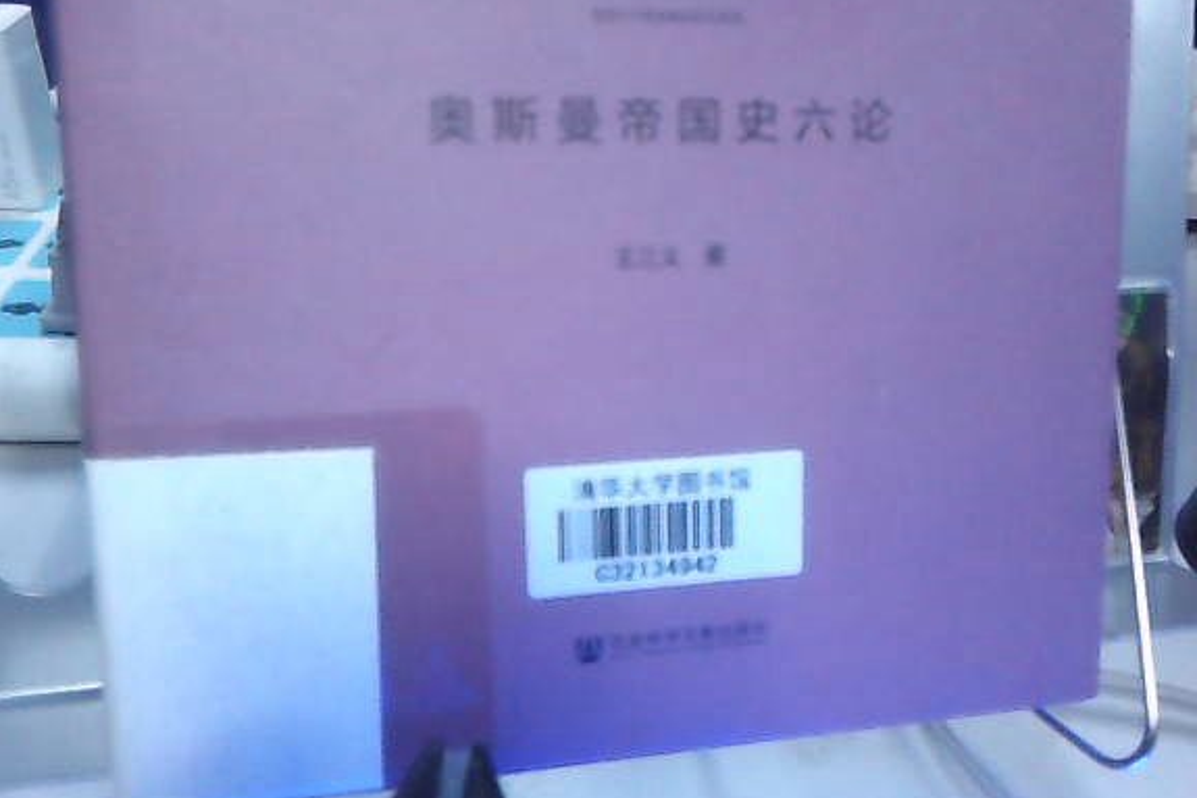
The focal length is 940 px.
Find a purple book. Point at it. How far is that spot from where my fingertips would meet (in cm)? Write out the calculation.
Where the fingertips would meet: pixel (456, 760), depth ~ 9.5 cm
Purple book: pixel (596, 296), depth ~ 12.7 cm
Forward = object depth - fingertip depth = 12.7 - 9.5 = 3.2 cm
Right of the fingertips ~ 1.6 cm
Down from the fingertips ~ -4.9 cm
Straight-line distance = sqrt(forward**2 + right**2 + down**2) = sqrt(3.2**2 + 1.6**2 + (-4.9)**2) = 6.1 cm
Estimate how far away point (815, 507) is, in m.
0.139
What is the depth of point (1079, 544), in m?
0.152
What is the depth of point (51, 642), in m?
0.168
